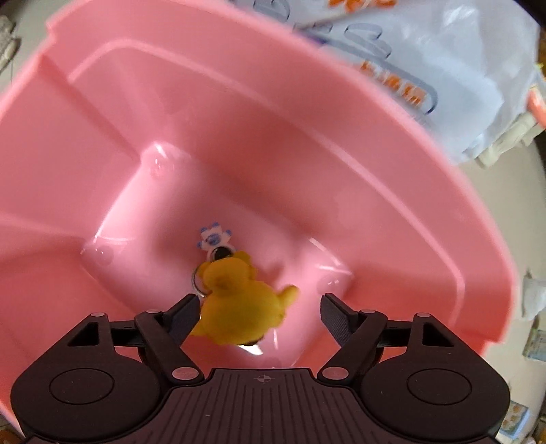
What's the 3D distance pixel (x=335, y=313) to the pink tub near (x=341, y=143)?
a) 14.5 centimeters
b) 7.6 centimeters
b)
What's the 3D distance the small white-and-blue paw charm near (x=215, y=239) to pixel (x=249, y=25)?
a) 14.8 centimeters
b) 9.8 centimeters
a)
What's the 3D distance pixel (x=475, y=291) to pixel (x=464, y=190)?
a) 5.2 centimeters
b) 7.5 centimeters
b)
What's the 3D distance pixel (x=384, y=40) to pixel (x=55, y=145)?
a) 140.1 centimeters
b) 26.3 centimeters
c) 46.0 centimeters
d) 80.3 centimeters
b)
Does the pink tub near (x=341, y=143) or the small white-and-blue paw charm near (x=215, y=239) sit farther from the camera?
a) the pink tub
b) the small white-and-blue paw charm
b)
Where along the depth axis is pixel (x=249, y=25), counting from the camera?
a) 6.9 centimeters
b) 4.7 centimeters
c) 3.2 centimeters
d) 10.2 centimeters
a)
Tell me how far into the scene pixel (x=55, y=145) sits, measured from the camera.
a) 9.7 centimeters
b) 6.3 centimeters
a)
